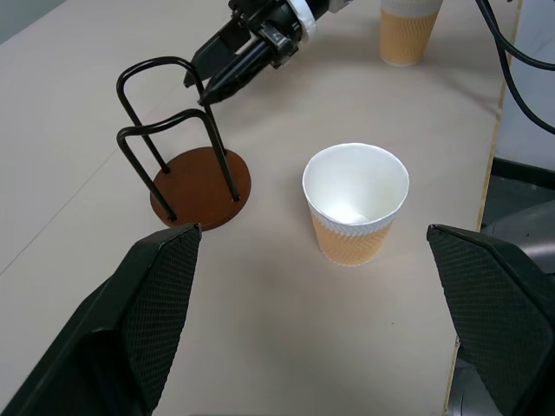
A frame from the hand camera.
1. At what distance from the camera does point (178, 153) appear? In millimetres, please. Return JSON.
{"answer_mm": 394}
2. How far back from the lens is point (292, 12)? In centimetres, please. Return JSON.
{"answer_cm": 27.2}
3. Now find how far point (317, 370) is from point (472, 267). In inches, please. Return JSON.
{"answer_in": 7.9}
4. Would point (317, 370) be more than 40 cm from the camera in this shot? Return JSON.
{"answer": false}
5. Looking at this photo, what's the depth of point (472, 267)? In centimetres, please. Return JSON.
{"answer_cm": 8.1}
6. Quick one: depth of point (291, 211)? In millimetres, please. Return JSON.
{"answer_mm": 330}
